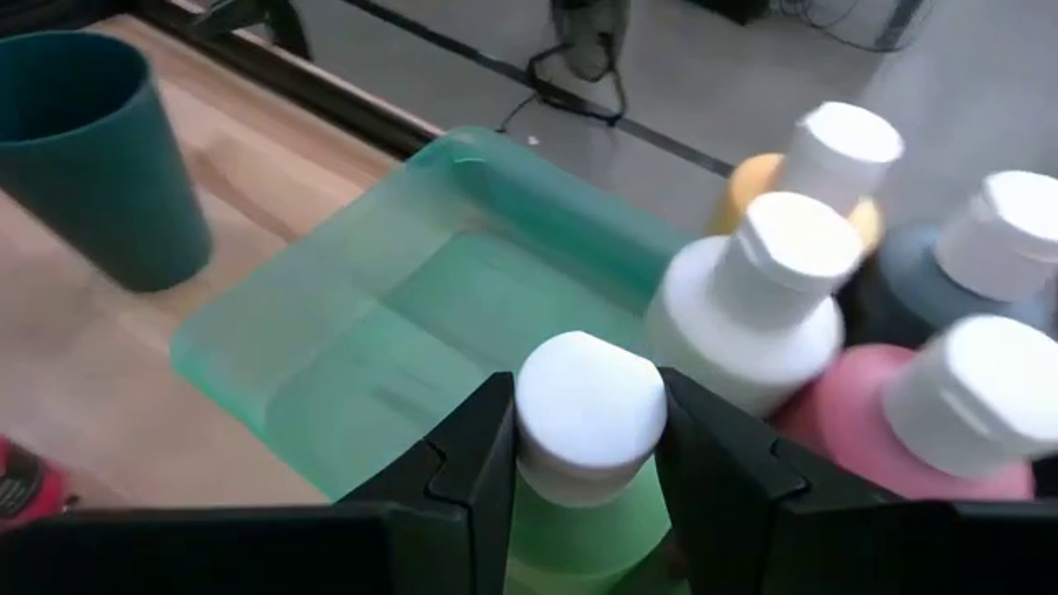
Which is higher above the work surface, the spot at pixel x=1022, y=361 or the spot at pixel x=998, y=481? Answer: the spot at pixel x=1022, y=361
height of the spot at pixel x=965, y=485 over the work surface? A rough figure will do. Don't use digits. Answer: fourteen centimetres
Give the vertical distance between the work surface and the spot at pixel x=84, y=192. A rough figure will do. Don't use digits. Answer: eight centimetres
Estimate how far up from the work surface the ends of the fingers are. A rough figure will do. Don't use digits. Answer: fifteen centimetres
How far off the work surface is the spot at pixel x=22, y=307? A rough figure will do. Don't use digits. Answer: zero centimetres
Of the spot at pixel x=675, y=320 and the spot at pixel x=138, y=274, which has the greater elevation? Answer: the spot at pixel x=675, y=320
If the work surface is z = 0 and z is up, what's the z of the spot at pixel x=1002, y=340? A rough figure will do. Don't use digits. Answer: seventeen centimetres
